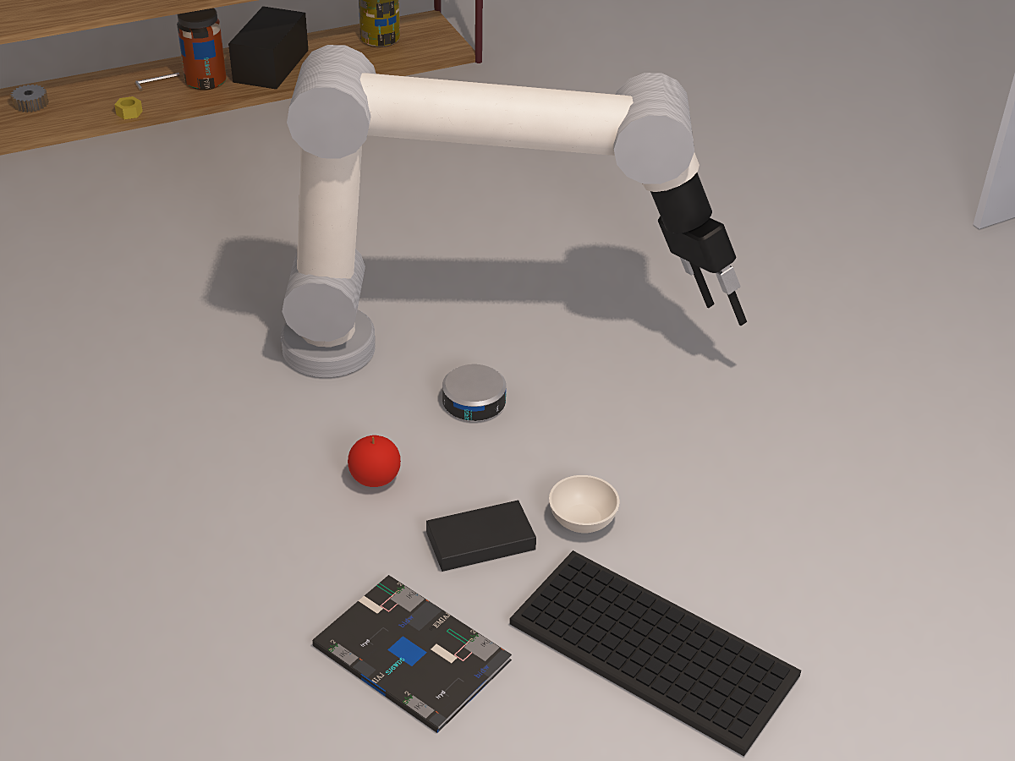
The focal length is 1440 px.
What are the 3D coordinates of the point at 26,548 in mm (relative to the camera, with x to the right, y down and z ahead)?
(-572, 200, 1711)

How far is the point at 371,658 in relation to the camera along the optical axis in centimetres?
158.3

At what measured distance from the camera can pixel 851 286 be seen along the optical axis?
2147mm

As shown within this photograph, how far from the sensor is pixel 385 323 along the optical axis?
6.744 feet

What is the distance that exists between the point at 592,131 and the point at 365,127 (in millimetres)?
276

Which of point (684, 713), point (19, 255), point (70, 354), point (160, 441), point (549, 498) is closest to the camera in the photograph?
point (684, 713)

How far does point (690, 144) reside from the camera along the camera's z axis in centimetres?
175.0

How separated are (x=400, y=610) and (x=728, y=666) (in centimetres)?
37.3

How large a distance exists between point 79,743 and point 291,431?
51.5 cm

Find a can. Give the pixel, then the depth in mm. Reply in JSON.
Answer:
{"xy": [474, 392], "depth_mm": 1890}

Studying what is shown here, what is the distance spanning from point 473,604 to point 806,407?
0.565m

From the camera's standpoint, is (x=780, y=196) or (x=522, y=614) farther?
(x=780, y=196)

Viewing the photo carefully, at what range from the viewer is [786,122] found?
2.513 meters

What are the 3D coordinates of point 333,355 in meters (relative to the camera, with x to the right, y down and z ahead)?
(-0.235, -0.034, 1.943)

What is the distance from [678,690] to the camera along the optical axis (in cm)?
155.0

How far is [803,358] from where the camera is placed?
2.015 metres

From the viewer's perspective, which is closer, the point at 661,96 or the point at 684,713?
the point at 684,713

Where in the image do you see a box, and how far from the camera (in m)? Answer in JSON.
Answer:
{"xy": [480, 535], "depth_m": 1.710}

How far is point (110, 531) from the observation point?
1.735 m
